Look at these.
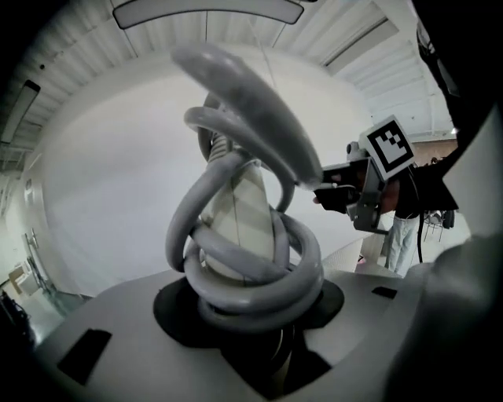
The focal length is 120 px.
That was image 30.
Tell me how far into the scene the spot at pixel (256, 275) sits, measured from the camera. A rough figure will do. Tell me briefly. 66 millimeters, roughly.
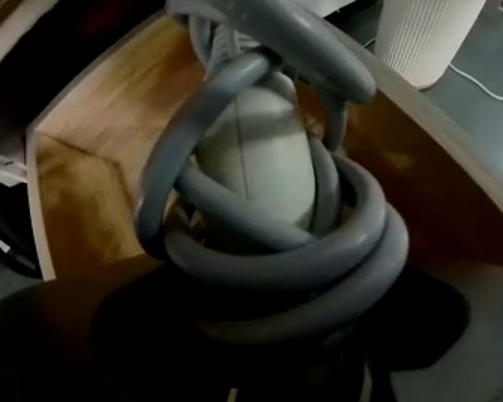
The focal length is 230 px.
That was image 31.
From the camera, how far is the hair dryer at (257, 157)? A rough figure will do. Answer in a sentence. It's roughly 96 millimeters from the lens.
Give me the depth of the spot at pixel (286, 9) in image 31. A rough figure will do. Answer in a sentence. It's roughly 58 millimeters from the lens.
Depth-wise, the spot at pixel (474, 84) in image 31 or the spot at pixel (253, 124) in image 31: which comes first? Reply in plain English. The spot at pixel (253, 124) in image 31, by the look of it.
